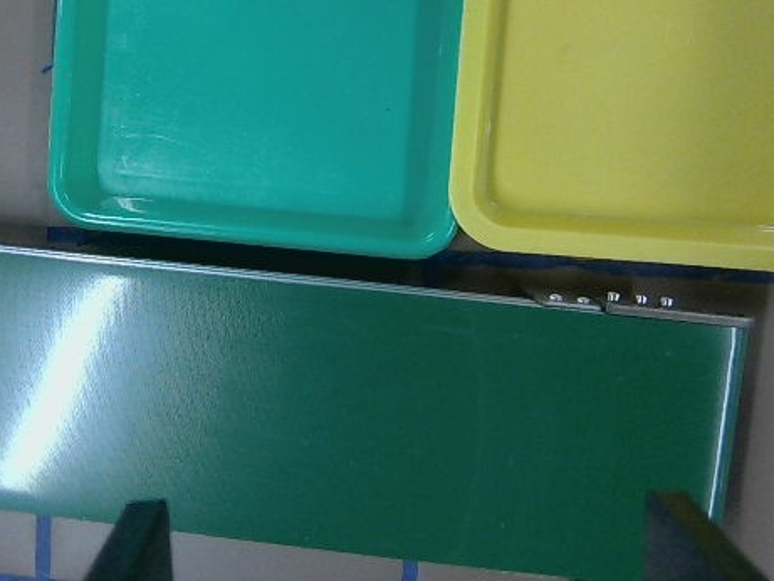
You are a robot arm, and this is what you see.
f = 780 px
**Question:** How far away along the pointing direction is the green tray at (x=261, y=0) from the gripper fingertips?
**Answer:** roughly 13.5 inches

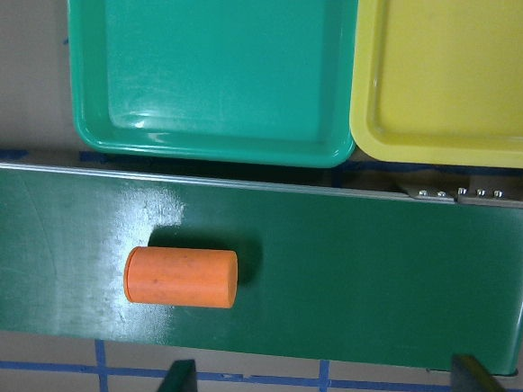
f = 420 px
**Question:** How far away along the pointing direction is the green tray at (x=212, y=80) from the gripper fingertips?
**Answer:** roughly 9.4 inches

